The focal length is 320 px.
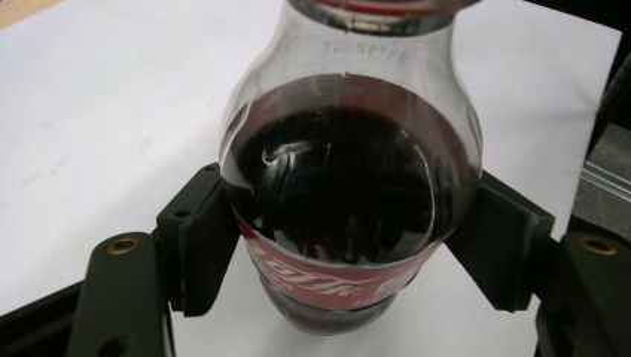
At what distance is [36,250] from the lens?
193mm

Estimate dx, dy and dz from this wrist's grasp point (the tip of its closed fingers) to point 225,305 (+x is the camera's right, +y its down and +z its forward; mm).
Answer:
(-60, 64, 68)

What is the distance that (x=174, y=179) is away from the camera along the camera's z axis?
8.84 inches

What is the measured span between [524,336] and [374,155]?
0.177 meters

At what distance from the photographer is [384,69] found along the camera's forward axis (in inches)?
2.60

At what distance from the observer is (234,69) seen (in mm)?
289

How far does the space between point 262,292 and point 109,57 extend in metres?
0.258

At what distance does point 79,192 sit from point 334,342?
0.191 meters

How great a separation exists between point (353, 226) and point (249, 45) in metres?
0.283

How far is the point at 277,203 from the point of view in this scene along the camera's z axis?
7.4cm

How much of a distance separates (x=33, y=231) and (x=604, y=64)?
1.624 ft

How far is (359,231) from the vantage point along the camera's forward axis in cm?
7.2

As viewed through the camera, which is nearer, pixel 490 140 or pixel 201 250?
pixel 201 250

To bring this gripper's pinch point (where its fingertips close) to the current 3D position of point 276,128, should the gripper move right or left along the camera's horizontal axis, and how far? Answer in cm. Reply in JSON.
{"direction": "left", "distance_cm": 1.9}

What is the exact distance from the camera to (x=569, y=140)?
260 mm

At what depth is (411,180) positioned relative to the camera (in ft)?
0.237

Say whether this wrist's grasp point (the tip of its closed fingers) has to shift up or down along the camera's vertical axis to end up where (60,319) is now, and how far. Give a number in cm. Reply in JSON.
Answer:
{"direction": "down", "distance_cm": 2.0}

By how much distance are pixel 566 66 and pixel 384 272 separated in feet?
1.155

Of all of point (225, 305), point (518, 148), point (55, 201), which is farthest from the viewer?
point (518, 148)

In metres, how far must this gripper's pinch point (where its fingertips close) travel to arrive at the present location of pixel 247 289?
0.105

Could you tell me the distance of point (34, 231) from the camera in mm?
200

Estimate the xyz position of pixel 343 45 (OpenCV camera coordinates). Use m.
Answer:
(0.005, -0.026, 0.063)

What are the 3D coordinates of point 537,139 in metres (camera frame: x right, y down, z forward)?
(0.180, -0.032, 0.260)

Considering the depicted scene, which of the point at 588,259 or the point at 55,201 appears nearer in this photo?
the point at 588,259

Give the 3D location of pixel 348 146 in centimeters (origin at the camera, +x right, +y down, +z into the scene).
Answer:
(0.7, -0.7, 7.0)

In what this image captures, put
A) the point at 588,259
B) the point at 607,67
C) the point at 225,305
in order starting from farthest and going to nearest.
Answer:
1. the point at 607,67
2. the point at 225,305
3. the point at 588,259
